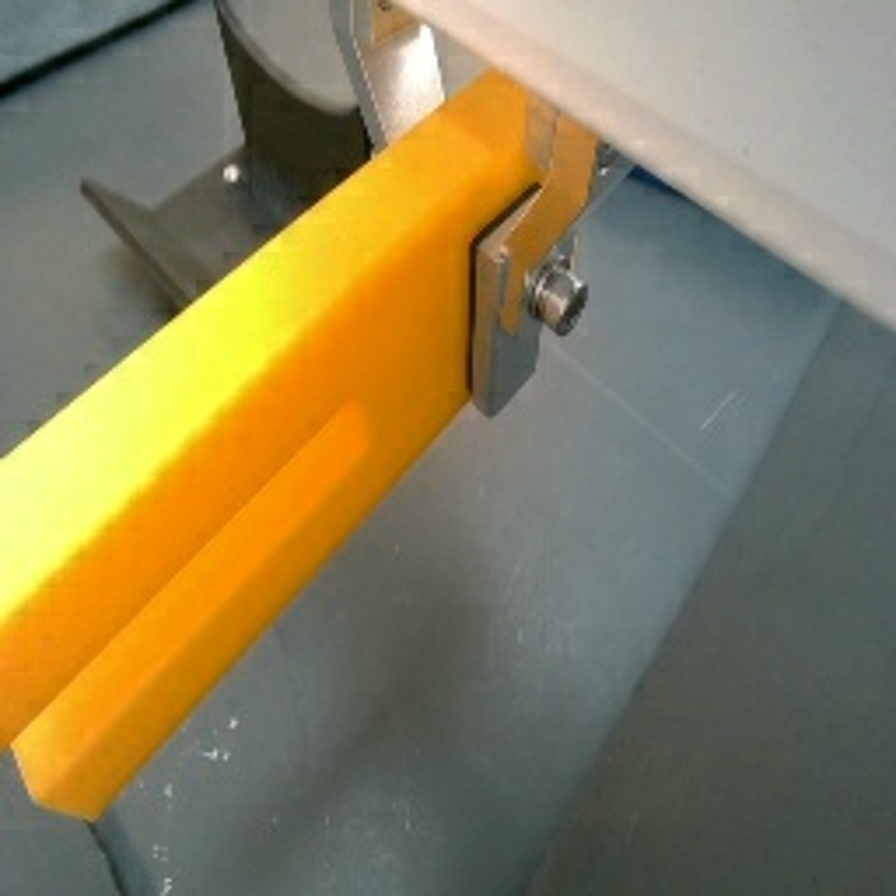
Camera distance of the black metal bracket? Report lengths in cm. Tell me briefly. Looks like 31.2 cm.
